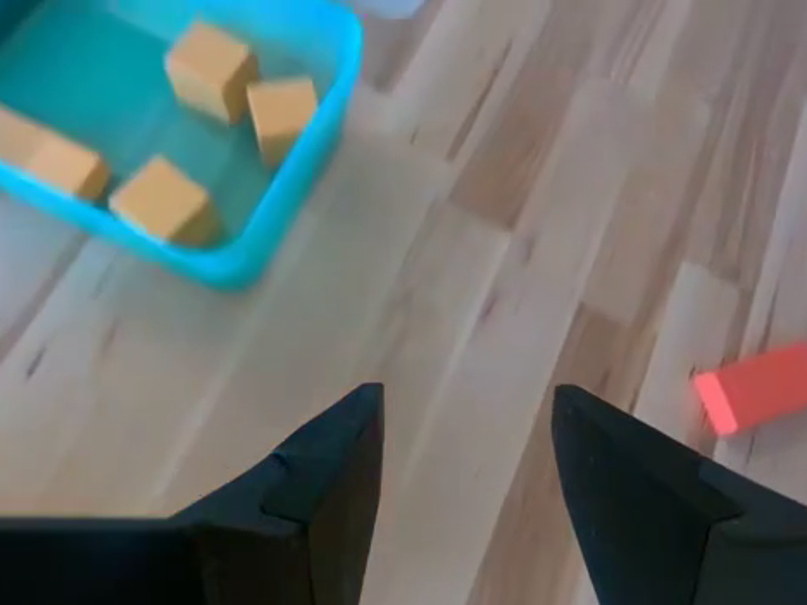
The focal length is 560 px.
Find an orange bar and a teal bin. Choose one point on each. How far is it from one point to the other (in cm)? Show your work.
Orange bar: pixel (773, 385), depth: about 26.9 cm
Teal bin: pixel (64, 57), depth: about 27.9 cm
Gap across the image: about 38.8 cm
Depth gap = 27.9 - 26.9 = 1.0 cm
Distance = sqrt(gap across the image^2 + depth gap^2) = sqrt(38.8^2 + 1.0^2) = 38.8 cm
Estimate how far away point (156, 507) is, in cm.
22.9
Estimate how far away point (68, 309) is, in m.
0.246
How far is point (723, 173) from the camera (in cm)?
31.8
